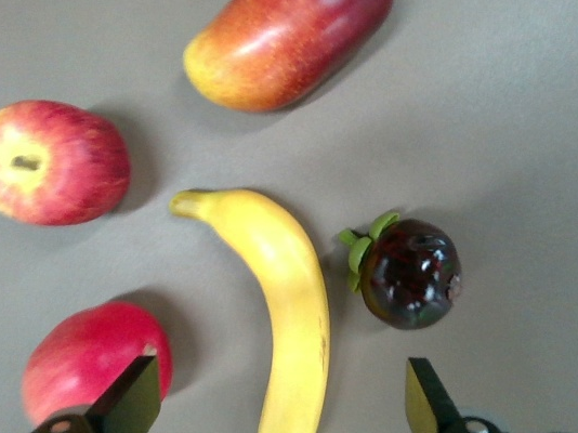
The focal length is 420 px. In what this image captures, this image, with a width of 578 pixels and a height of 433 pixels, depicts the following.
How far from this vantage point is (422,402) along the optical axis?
0.405ft

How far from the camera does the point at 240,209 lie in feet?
0.799

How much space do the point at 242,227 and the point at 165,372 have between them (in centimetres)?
9.8

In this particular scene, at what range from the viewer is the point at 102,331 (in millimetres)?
232

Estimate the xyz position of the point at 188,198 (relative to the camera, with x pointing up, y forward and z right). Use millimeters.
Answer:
(11, 261, -61)

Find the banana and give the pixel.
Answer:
[279, 314]

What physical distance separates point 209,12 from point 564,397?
338 mm

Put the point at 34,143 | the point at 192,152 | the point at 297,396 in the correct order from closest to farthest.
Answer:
the point at 34,143
the point at 297,396
the point at 192,152

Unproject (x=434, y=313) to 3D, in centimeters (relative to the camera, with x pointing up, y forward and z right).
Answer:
(-5.1, 21.7, 7.7)

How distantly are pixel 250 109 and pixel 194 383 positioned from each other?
0.186 m

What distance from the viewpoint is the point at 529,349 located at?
0.263 m

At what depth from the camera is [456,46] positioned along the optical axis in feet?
0.825

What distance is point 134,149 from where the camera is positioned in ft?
0.908

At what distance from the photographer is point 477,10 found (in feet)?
0.815

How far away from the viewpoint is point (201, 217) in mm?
257

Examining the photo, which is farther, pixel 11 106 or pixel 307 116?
pixel 307 116

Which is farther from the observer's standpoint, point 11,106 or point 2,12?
point 2,12

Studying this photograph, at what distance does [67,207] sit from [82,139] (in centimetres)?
3.7
